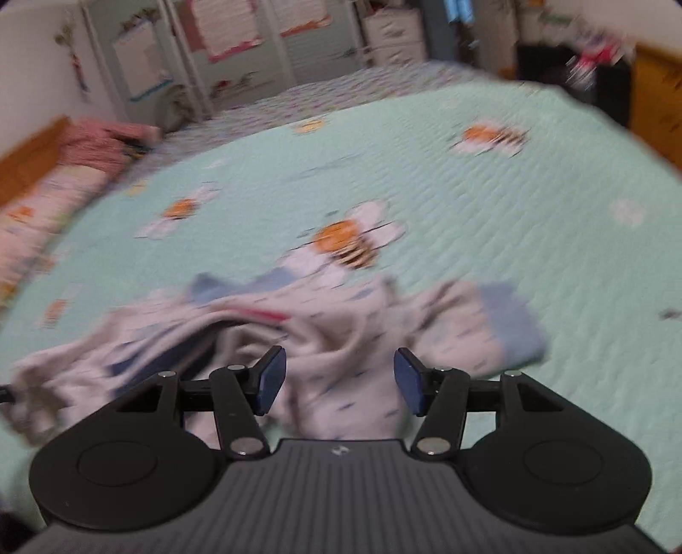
| depth of pixel 530,36 | 57.7 inches |
| camera depth of pixel 347,8 | 65.5 inches |
| closer to viewer pixel 365,86 vs pixel 354,33 | pixel 365,86 |
| sensor-to-pixel 351,282 distance | 11.1 inches |
| pixel 570,238 depth value | 9.8 inches |
| pixel 495,299 z-depth | 9.0 inches |
